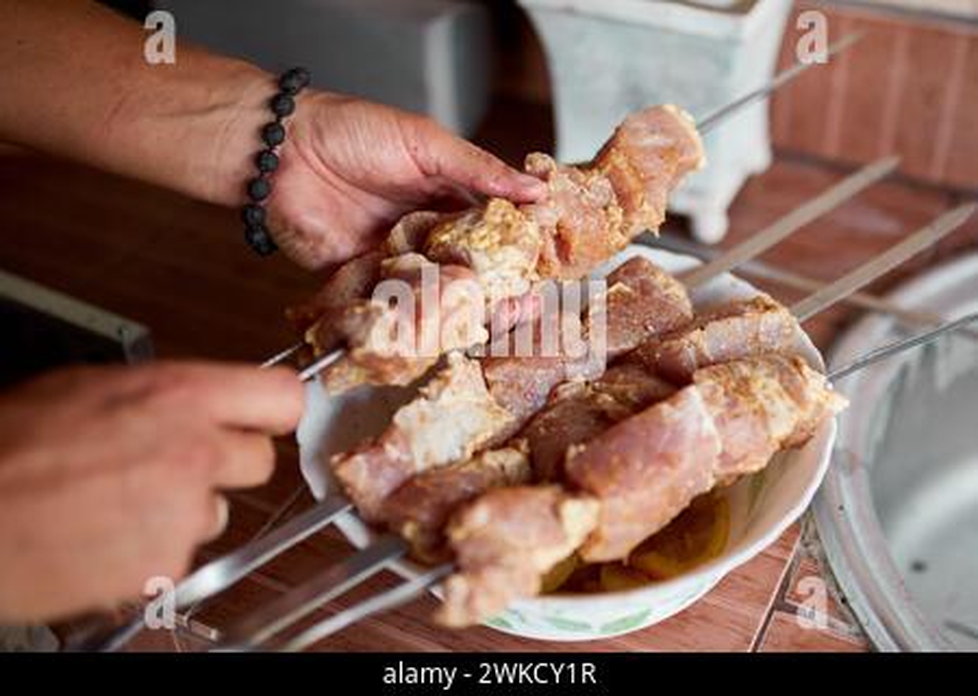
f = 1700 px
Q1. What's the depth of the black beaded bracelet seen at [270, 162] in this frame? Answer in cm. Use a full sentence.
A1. The camera sees the black beaded bracelet seen at [270, 162] at a depth of 75.0 cm.

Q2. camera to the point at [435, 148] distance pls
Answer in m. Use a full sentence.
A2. The distance between the lens and the point at [435, 148] is 0.719 m.

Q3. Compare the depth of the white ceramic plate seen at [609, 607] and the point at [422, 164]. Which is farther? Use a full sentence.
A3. Looking at the white ceramic plate seen at [609, 607] and the point at [422, 164], the one further back is the point at [422, 164].

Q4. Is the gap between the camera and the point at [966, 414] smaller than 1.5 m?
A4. yes

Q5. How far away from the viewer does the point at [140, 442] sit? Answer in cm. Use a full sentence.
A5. From the viewpoint of this photo, the point at [140, 442] is 56.6 cm away.

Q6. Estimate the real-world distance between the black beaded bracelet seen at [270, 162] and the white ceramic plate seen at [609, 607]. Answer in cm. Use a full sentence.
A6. The distance from the black beaded bracelet seen at [270, 162] to the white ceramic plate seen at [609, 607] is 26.2 cm.

